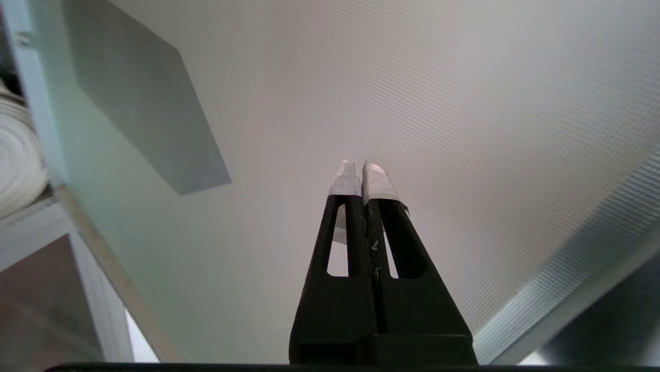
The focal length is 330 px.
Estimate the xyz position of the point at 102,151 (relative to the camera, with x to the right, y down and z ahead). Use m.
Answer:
(-0.288, -0.045, 0.420)

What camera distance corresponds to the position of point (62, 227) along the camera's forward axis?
0.58m

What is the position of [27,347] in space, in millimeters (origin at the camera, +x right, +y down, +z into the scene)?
(-579, 305, 634)

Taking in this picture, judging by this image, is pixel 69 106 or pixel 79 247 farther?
pixel 79 247

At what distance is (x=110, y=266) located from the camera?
1.611 feet

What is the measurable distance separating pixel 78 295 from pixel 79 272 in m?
0.07

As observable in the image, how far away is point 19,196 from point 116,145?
269 millimetres

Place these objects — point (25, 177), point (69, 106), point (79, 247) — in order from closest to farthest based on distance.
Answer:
point (69, 106) < point (25, 177) < point (79, 247)

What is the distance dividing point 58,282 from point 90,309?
0.15 m

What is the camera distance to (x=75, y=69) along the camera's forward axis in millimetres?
388

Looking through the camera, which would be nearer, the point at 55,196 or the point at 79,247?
the point at 55,196

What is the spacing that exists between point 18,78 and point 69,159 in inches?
5.05

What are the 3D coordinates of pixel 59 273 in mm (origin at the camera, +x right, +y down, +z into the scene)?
(-509, 160, 621)

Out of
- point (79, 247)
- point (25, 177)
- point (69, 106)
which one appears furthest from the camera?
point (79, 247)

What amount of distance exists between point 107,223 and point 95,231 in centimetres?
3.9

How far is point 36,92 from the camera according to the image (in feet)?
1.47

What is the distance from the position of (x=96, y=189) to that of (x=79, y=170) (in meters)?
0.05

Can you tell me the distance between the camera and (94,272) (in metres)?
0.71

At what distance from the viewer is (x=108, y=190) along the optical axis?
0.45 meters

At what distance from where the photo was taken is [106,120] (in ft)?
1.27

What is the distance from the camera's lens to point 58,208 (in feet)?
1.83

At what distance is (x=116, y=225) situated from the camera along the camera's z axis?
46.5 cm
